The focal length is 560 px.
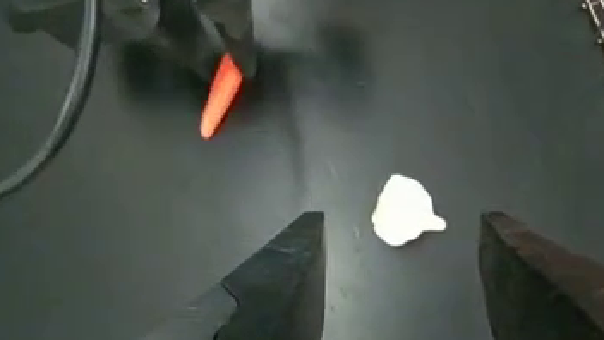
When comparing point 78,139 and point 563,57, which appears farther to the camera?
point 78,139

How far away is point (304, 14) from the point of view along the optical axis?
0.36 metres

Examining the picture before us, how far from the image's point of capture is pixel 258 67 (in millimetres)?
353

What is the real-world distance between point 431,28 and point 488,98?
0.188ft

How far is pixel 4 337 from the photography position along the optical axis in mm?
344

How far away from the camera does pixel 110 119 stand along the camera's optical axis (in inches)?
14.40

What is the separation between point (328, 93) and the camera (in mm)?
341

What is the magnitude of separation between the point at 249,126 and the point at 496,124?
5.81 inches

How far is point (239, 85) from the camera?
34.8cm

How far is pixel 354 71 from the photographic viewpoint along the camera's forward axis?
34.2 cm

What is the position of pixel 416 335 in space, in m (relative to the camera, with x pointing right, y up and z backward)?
(0.061, -0.088, -0.297)

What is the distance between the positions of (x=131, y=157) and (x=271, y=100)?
93mm

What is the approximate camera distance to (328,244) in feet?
1.04

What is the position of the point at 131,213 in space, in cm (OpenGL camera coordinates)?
(-10.0, -2.5, -34.7)

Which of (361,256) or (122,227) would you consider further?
(122,227)

